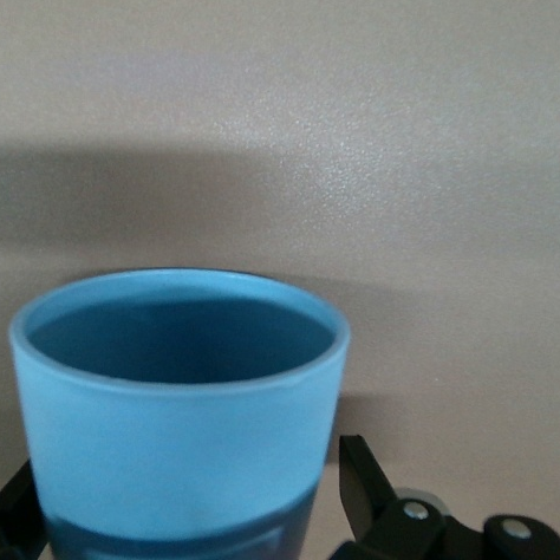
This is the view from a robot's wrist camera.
For the fingers to point right at the cup at pixel (x=180, y=423), the wrist-cam view says move up.
